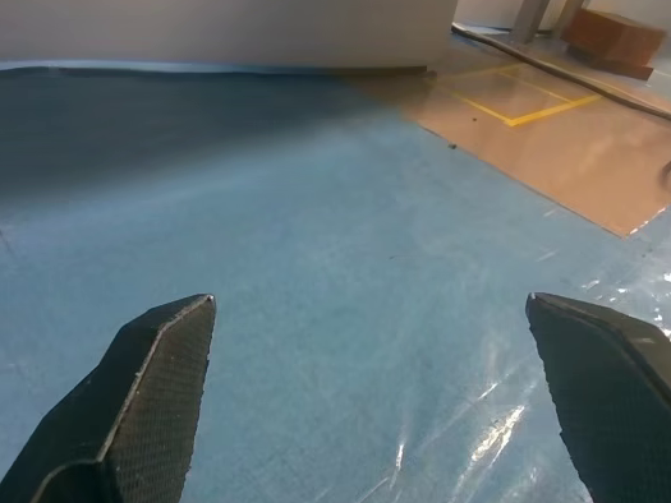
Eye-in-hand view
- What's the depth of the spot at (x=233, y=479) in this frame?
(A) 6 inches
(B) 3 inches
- (A) 6 inches
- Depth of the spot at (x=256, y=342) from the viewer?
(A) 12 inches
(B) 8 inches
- (B) 8 inches
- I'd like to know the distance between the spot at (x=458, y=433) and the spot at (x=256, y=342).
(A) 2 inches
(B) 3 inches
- (B) 3 inches
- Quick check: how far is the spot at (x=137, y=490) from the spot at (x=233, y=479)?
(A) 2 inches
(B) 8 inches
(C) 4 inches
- (C) 4 inches
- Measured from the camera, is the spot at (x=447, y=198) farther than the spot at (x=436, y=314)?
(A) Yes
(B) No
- (A) Yes
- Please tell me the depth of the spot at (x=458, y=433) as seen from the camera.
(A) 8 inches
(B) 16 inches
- (A) 8 inches
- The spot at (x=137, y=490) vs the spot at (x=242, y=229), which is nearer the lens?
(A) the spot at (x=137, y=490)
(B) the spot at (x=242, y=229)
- (A) the spot at (x=137, y=490)
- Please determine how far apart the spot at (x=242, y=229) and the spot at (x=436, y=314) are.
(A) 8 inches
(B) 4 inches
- (B) 4 inches
